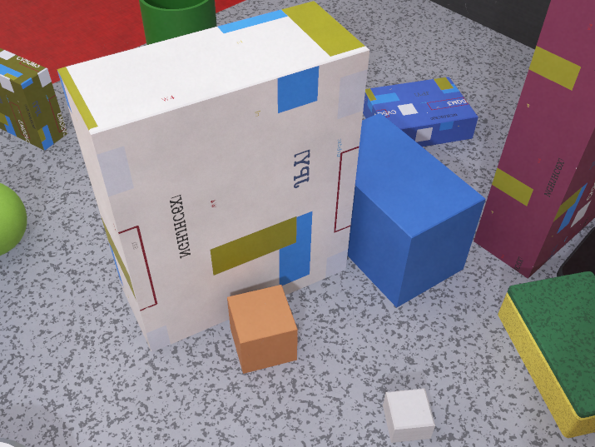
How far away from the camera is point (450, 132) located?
61.8 centimetres

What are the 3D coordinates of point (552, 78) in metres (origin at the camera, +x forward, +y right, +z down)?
(0.410, 0.159, -0.091)

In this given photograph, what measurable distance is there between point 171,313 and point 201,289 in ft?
0.089

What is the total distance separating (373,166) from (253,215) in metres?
0.112

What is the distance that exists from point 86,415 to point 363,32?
53.1 cm

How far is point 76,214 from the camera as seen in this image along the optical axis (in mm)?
555

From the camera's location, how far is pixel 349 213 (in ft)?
1.539

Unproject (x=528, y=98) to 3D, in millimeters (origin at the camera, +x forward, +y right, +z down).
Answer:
(430, 152, -82)

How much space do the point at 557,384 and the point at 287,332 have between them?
0.177 m

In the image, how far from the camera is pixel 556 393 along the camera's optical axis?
0.422 m

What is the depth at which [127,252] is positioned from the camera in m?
0.383

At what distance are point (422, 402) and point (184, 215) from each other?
19.2cm

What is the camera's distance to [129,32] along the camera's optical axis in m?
2.080

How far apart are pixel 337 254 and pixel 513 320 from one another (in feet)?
0.443

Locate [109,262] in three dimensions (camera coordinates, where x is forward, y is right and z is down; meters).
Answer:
(0.519, -0.151, 0.031)

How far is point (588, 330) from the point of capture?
0.440 meters

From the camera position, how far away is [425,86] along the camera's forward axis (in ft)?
2.113

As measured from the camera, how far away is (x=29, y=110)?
577mm
